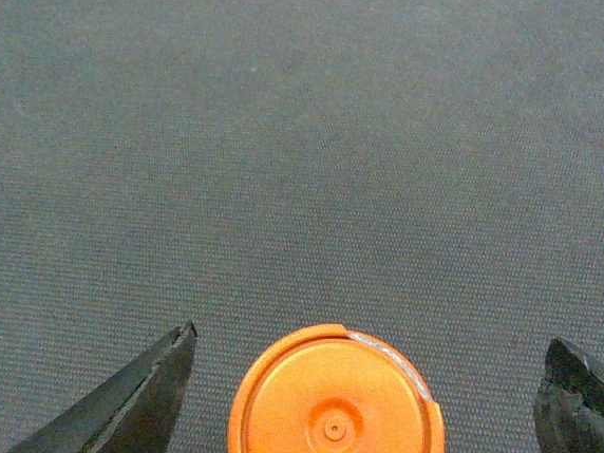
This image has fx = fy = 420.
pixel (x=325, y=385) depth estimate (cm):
9
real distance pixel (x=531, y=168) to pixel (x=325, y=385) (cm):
19
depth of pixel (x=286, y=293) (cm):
19
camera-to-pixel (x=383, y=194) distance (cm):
22
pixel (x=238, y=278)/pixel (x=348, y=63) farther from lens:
pixel (x=348, y=63)
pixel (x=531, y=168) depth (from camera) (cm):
22
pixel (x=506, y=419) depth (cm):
16
